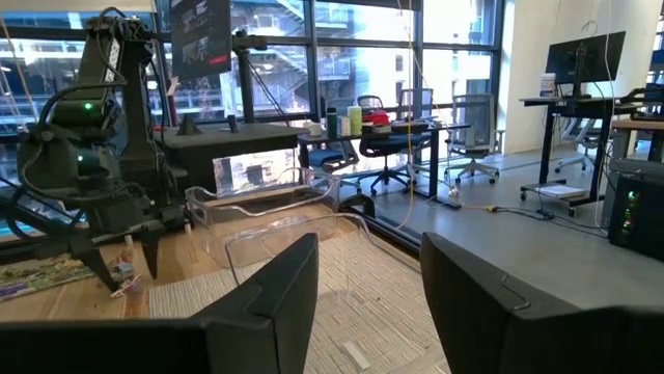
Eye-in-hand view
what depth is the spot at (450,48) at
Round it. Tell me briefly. 4.4 m or so.
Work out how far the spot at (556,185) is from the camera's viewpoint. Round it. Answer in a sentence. I'd estimate 3.3 m.
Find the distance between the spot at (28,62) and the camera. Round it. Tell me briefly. Around 2.6 m.
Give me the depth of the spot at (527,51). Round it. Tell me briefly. Estimated at 4.6 m.
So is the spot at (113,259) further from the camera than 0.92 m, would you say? no
